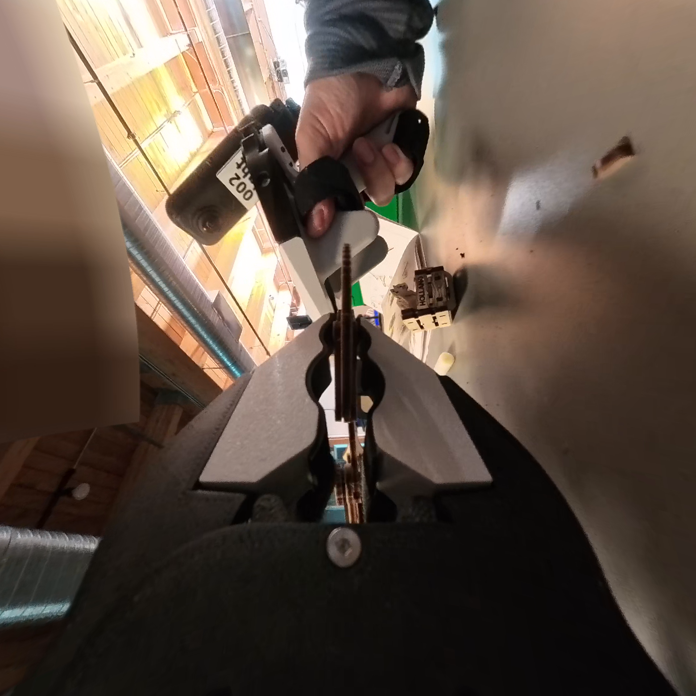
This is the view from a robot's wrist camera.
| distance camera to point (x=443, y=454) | 0.070 m |
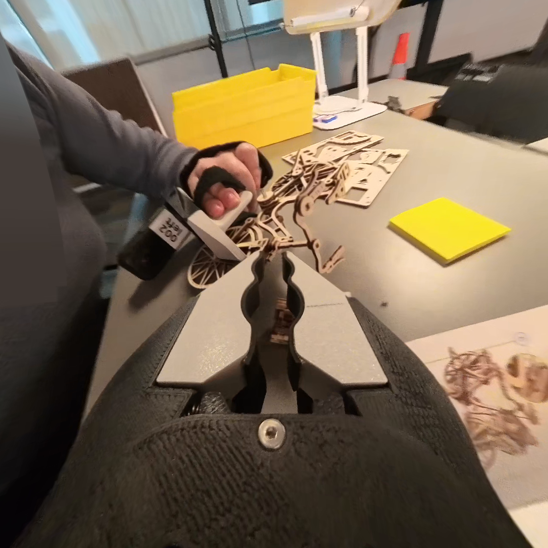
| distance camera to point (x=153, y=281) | 0.278 m |
